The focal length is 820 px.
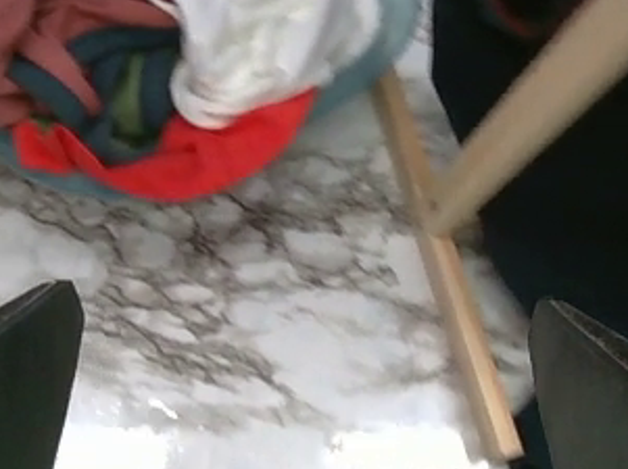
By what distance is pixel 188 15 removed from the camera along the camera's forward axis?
37.6 centimetres

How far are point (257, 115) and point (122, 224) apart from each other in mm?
109

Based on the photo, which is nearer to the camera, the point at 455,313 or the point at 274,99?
the point at 274,99

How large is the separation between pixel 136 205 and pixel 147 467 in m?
0.14

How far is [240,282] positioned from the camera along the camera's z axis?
0.45 meters

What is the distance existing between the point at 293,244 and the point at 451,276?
90mm

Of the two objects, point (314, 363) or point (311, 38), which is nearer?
point (311, 38)

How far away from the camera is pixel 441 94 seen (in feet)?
1.45

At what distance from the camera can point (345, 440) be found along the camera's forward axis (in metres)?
0.43

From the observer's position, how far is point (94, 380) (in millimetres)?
415

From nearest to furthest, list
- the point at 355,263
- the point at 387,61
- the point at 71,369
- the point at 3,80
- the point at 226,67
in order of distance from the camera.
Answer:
the point at 71,369 < the point at 3,80 < the point at 226,67 < the point at 387,61 < the point at 355,263

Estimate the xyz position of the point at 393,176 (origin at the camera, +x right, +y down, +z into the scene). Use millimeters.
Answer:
(48, -35, 491)

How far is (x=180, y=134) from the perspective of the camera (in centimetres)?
39.1

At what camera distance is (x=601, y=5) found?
277 mm

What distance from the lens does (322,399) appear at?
43.6 centimetres

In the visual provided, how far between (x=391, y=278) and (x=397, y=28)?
13.9 centimetres

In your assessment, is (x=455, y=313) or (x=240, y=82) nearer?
(x=240, y=82)

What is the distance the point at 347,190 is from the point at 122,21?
16.5 cm

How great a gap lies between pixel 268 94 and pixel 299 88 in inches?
0.69

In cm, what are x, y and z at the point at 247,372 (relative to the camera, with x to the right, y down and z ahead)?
(-3.5, 7.2, 43.2)

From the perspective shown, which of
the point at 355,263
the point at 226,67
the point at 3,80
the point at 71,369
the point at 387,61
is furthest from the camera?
the point at 355,263

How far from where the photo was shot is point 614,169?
375 millimetres

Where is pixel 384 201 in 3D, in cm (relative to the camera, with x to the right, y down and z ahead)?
(4.2, -2.0, 48.4)
